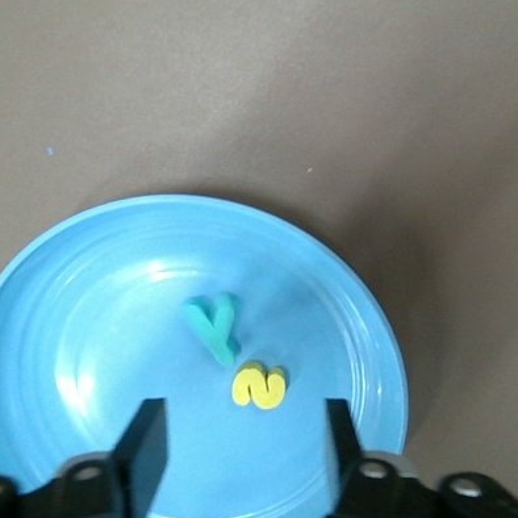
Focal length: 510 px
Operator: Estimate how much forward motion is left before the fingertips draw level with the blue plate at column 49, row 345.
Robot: 0.075 metres.
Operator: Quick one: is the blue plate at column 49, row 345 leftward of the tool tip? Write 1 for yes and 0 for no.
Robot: 1
